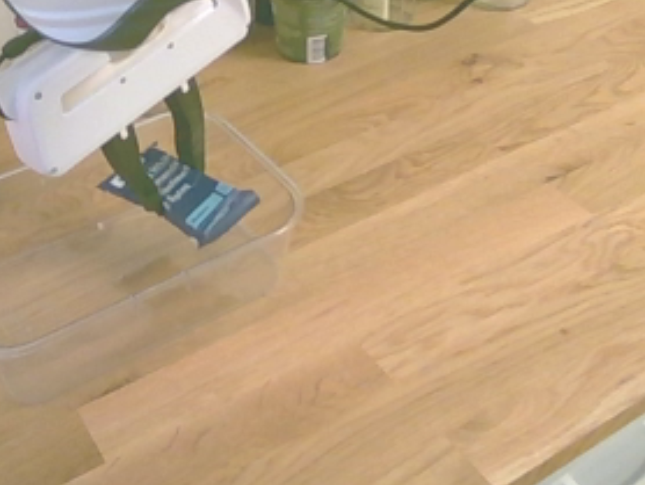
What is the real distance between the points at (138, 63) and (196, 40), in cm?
5.2
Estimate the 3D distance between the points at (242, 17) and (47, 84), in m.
0.17
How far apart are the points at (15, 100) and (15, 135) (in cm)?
3.2
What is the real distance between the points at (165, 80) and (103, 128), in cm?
5.9
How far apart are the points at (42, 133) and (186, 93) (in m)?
0.13
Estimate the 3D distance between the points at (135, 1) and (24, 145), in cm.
21.1
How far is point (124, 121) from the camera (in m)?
0.62
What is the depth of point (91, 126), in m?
0.60
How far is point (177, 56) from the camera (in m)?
0.64
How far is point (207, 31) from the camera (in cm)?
64.8
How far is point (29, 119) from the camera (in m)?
0.57
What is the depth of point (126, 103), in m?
0.62
